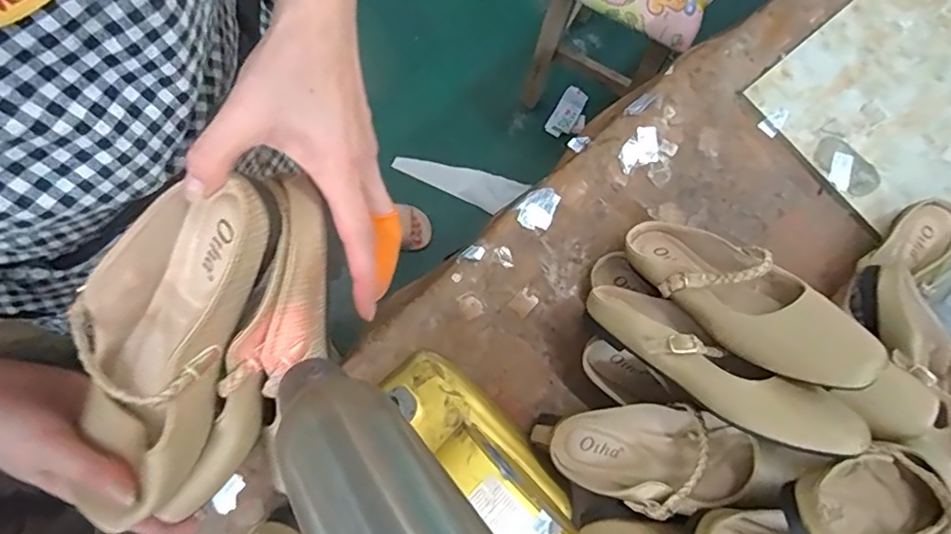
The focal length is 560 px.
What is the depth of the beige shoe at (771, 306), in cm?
47.2
